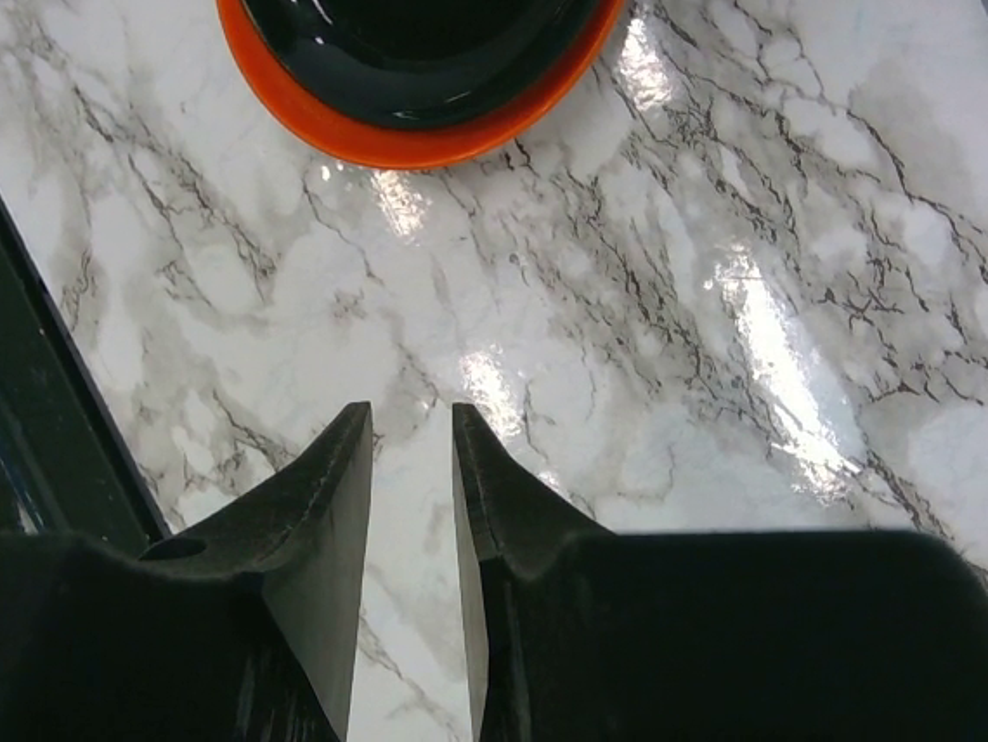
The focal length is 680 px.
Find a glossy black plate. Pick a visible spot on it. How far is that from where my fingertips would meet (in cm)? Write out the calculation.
Where the fingertips would meet: pixel (410, 419), depth ≈ 14.9 cm
Glossy black plate: pixel (411, 18), depth ≈ 22.8 cm
Forward = object depth − fingertip depth = 22.8 − 14.9 = 7.9 cm
Right of the fingertips ≈ -0.3 cm
Down from the fingertips ≈ -12.4 cm
Distance = √(forward² + right² + down²) = √(7.9² + (-0.3)² + (-12.4)²) = 14.7 cm
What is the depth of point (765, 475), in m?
0.257
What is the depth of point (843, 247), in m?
0.235
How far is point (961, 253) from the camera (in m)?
0.226
